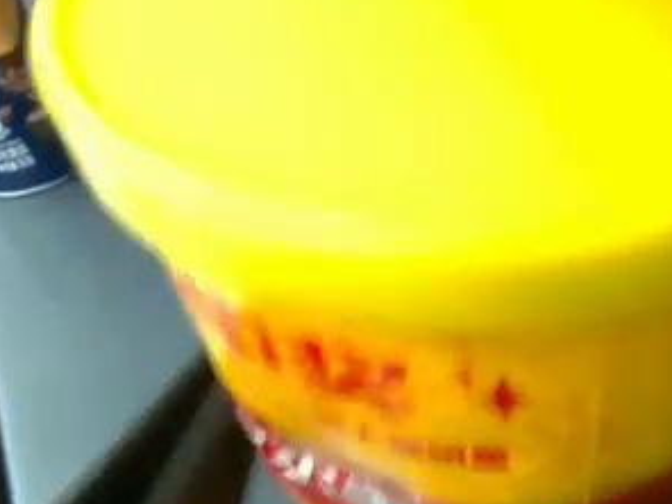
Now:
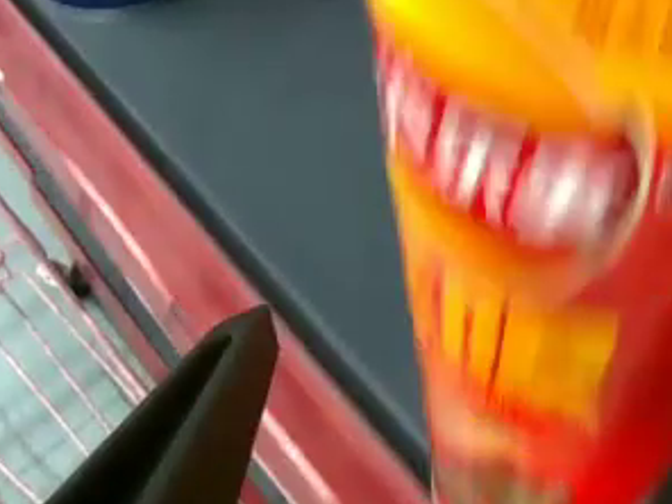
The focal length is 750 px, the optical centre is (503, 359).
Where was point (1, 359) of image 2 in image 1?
hidden
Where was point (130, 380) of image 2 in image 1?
hidden
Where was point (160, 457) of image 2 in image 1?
on the gripper
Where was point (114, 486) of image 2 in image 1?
on the gripper
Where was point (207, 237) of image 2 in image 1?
out of view
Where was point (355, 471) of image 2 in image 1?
out of view
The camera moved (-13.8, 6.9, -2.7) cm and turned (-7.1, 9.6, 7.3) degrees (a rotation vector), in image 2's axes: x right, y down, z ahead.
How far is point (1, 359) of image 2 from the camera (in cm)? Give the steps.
Match in image 1: hidden, so can't triangulate
Depth by eye: about 122.7 cm
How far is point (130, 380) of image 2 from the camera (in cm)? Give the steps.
Match in image 1: hidden, so can't triangulate
Depth by eye: about 120.6 cm
